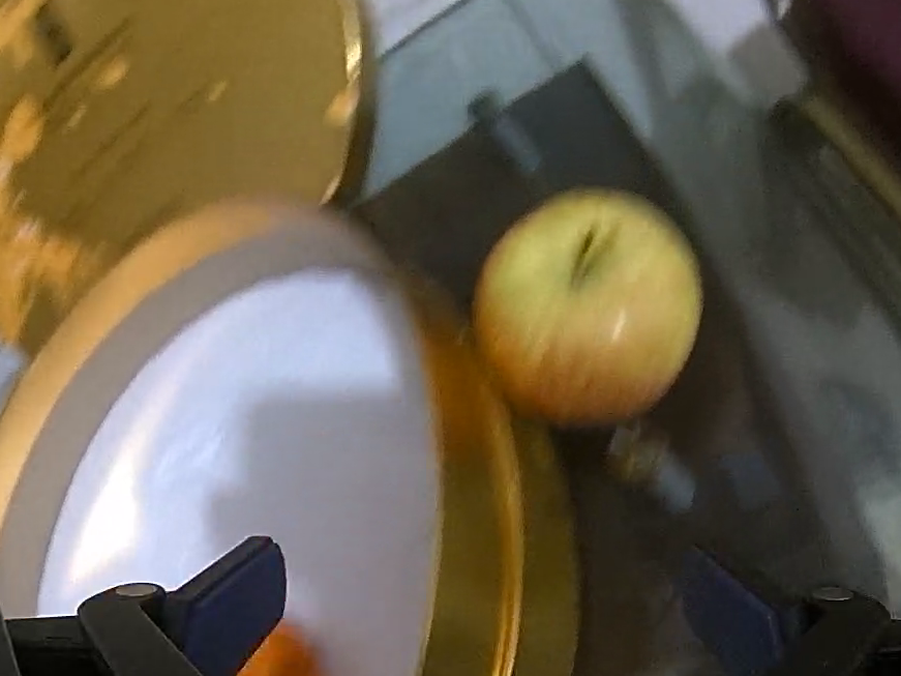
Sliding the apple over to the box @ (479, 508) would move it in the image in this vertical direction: down.
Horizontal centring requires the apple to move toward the left.
